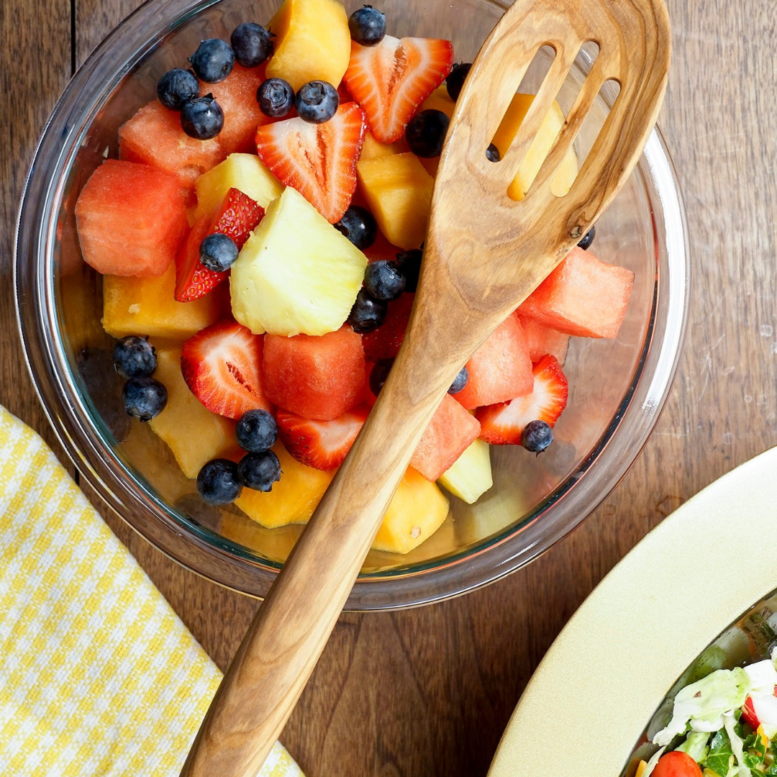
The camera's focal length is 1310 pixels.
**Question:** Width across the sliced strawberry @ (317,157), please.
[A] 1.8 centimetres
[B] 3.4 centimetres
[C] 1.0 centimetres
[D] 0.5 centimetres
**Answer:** B

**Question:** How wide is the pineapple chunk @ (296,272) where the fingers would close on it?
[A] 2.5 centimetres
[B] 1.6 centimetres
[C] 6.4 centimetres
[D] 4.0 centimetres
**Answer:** D

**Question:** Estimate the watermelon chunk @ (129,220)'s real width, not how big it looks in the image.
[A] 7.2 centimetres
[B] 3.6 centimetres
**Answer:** B

